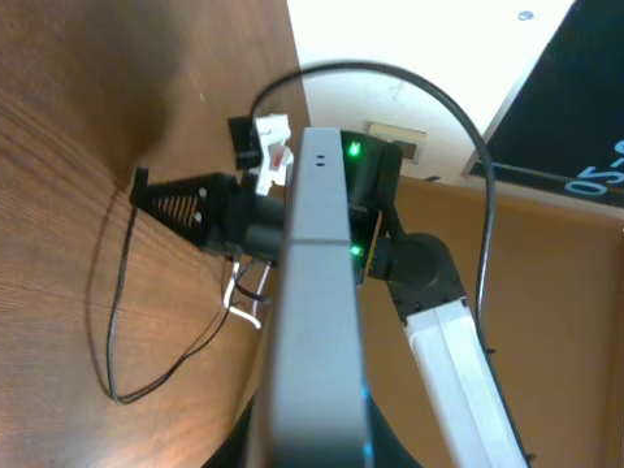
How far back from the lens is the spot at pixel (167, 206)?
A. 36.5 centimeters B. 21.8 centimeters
A
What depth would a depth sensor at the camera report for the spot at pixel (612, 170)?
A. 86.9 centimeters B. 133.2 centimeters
A
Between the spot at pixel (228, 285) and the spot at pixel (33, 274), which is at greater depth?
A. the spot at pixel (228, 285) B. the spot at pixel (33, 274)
A
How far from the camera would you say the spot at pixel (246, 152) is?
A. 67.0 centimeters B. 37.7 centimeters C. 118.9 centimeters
B
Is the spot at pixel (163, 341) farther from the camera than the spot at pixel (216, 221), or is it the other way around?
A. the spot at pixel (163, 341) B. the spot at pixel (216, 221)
A
